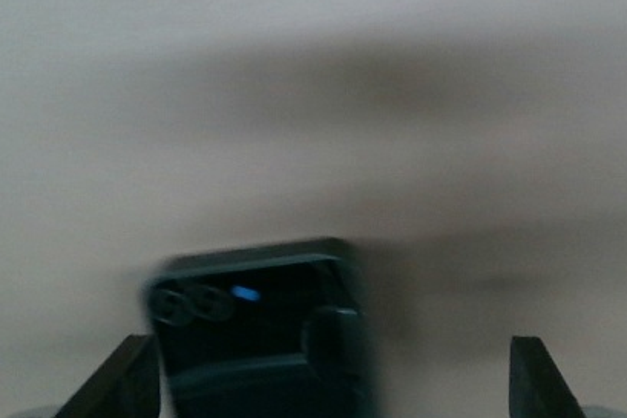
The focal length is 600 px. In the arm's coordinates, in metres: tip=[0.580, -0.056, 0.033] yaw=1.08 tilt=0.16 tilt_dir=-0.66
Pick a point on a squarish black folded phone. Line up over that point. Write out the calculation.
Squarish black folded phone: pixel (267, 363)
Spot straight below the gripper: (341, 311)
Offset right in the picture ≈ -0.024 m
Offset up in the picture ≈ -0.017 m
Picture right, in the arm's axes = (cos(yaw), sin(yaw)) = (cos(1.08), sin(1.08)) = (0.471, 0.882)
Picture up, in the arm's axes = (-sin(yaw), cos(yaw)) = (-0.882, 0.471)
Move = offset right * picture right + offset up * picture up = -0.024 * (0.471, 0.882) + (-0.017) * (-0.882, 0.471) = (0.004, -0.029) m
New position = tip + move = (0.580, -0.056) + (0.004, -0.029) = (0.584, -0.085) m
Length of the move = sqrt(0.004^2 + (-0.029)^2) = 0.029 m
Lined up already (within 0.02 m)? 0.029 >= 0.02, so no
